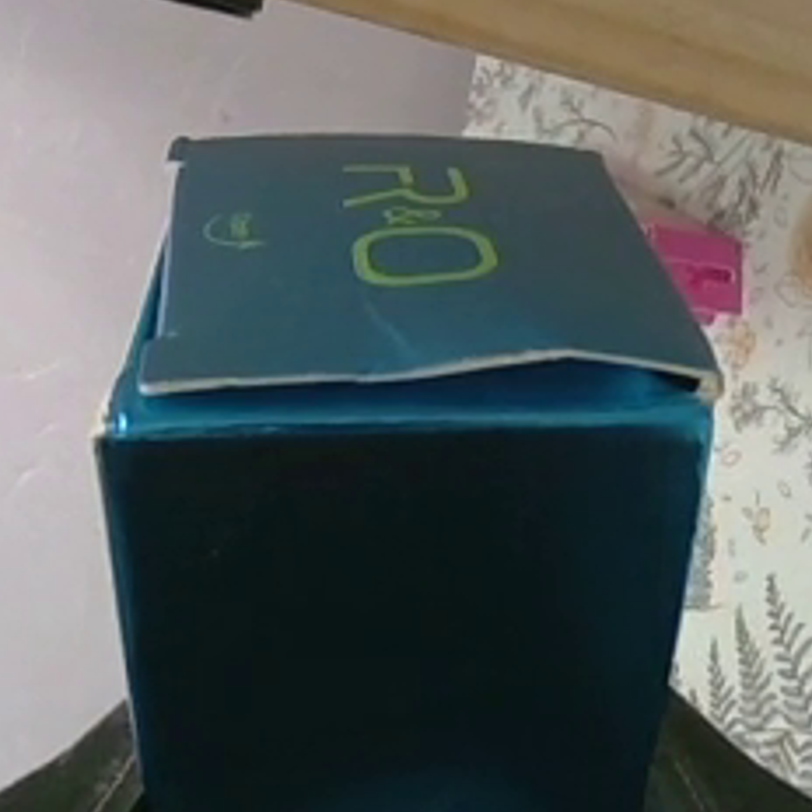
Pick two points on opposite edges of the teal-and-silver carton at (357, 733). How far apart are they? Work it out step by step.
Actual size ≈ 3.8 cm
Opposite edges: (138, 733), (652, 733)
Size in pixels = 652 - 138 = 514 px
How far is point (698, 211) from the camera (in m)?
0.525
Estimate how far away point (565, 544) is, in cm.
9.3
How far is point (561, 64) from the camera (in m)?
0.251
